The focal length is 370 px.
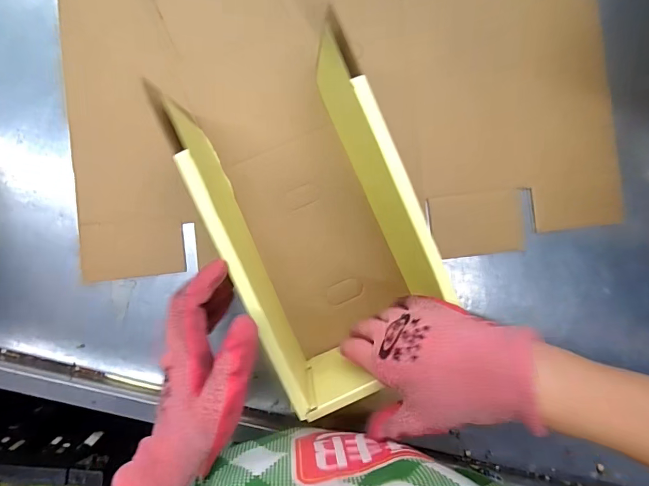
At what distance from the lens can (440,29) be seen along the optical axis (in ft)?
1.303

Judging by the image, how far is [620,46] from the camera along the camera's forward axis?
460mm

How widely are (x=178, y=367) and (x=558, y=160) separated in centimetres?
40.4

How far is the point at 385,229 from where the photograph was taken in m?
0.391

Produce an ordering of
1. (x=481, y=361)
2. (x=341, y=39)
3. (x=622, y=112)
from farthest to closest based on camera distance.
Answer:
(x=622, y=112) → (x=341, y=39) → (x=481, y=361)

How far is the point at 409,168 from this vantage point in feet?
1.308

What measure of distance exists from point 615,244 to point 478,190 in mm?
161

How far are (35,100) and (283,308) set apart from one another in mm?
336

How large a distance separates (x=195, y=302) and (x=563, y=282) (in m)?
0.382

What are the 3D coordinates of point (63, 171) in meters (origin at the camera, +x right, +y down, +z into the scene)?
(-0.267, -0.074, 0.374)

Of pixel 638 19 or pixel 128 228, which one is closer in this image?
pixel 128 228

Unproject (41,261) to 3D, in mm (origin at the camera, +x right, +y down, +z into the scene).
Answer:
(-289, 19, 374)

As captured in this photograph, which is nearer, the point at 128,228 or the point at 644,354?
the point at 128,228

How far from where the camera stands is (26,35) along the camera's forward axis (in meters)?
0.376

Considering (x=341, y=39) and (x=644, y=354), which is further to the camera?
(x=644, y=354)

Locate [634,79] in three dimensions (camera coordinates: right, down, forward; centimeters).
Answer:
(37.4, -19.8, 45.5)

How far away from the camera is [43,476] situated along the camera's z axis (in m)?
0.362

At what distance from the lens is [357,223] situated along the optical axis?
0.394m

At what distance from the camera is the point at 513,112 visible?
1.275 feet

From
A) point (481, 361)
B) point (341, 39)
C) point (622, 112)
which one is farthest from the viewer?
point (622, 112)

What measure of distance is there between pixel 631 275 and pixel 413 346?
1.076ft

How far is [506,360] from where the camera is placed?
0.208 metres

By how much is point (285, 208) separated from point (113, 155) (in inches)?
7.21
